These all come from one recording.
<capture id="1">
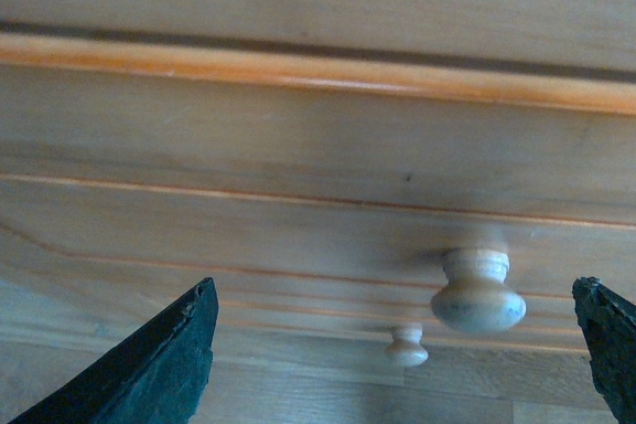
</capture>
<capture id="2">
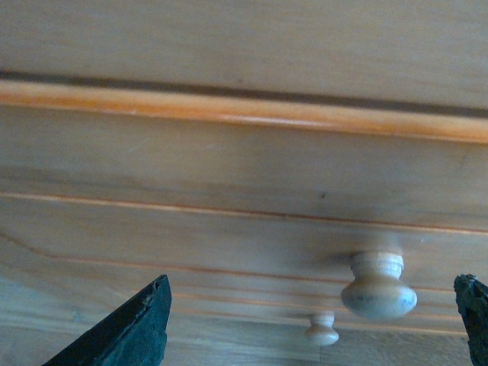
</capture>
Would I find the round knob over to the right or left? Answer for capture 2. Right
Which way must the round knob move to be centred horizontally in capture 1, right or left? Left
